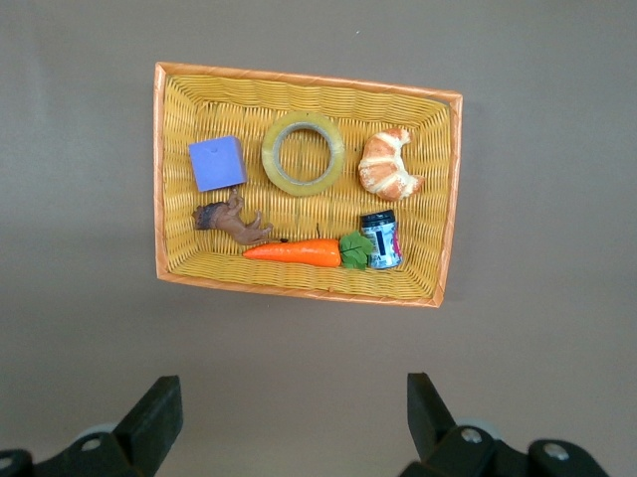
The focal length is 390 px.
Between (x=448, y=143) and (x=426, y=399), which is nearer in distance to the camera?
(x=426, y=399)

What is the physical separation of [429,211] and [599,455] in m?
0.505

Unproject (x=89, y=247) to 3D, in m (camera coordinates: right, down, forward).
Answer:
(-0.350, 0.012, 0.577)

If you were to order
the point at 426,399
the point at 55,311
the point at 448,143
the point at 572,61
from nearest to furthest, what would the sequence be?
1. the point at 426,399
2. the point at 448,143
3. the point at 572,61
4. the point at 55,311

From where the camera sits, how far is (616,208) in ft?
1.870

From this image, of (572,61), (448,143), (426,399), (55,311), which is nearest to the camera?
(426,399)

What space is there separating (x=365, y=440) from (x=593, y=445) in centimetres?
37.3

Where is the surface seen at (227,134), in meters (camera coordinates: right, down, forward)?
(-0.133, -0.150, 0.547)

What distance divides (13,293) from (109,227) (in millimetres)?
186

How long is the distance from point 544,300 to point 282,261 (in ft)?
1.337

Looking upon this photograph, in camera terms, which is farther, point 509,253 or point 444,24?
point 509,253

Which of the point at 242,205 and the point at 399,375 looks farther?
the point at 399,375

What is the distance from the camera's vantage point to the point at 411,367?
60.3 centimetres

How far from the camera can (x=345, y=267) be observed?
21.80 inches

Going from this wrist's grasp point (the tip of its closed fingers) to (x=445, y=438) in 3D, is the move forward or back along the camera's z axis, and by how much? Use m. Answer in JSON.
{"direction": "back", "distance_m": 0.057}

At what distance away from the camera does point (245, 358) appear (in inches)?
23.57

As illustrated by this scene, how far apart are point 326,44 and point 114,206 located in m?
0.388

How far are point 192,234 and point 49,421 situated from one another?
392 millimetres

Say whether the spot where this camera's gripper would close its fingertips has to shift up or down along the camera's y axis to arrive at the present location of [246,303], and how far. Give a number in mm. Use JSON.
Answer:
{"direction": "down", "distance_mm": 37}

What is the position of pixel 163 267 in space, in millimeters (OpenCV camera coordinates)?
(-210, 37, 514)

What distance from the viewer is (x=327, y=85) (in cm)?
48.3

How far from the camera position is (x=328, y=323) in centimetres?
59.3

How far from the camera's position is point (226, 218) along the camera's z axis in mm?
541

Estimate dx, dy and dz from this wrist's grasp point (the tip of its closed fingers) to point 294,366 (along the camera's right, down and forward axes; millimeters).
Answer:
(-31, 138, 437)

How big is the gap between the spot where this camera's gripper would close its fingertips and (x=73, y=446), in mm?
83

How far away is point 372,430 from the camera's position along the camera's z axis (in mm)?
616

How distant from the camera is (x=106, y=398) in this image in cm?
60.7
